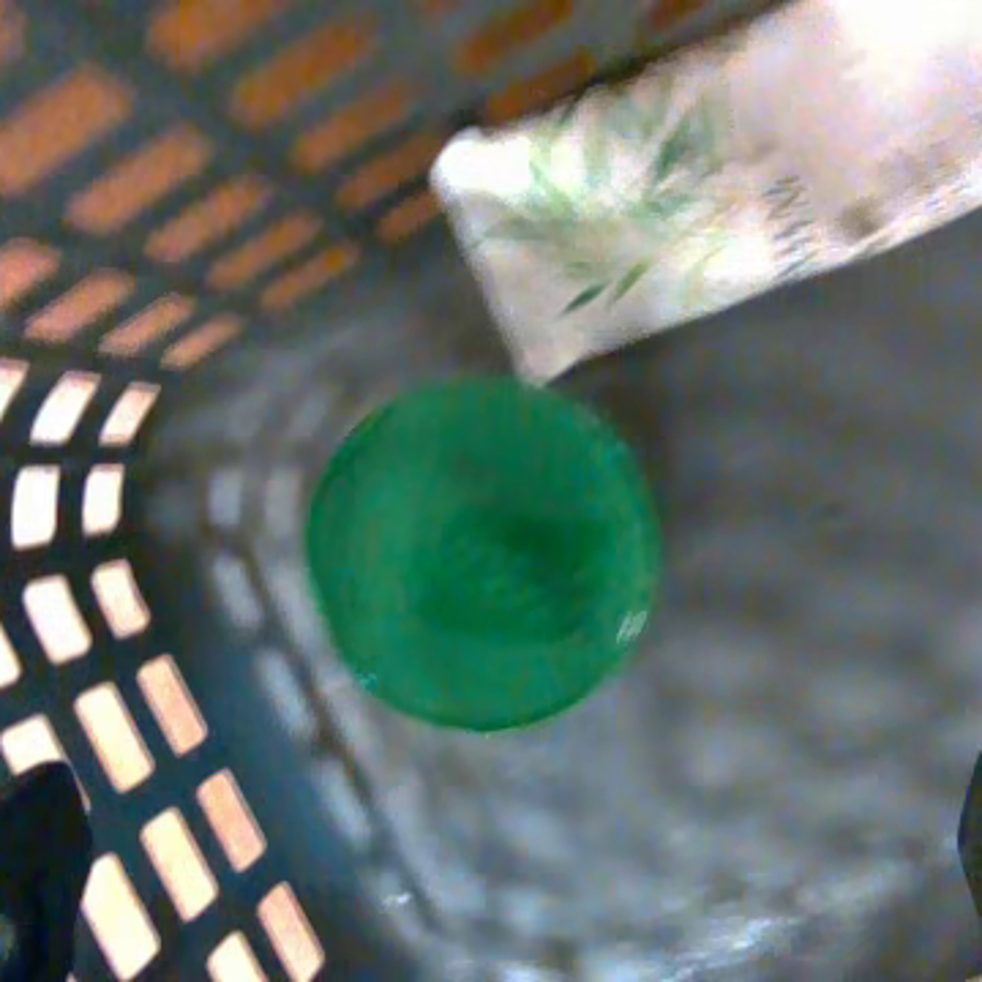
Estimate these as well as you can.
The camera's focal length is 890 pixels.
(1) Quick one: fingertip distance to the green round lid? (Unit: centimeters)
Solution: Something like 7.0 centimeters.
